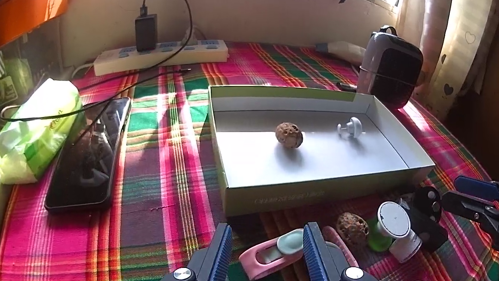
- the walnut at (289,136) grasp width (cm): 3
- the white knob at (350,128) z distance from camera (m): 0.27
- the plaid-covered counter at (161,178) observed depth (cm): 19
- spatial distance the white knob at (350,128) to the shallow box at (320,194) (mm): 127
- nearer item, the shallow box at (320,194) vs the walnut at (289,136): shallow box
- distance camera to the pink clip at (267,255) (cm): 14
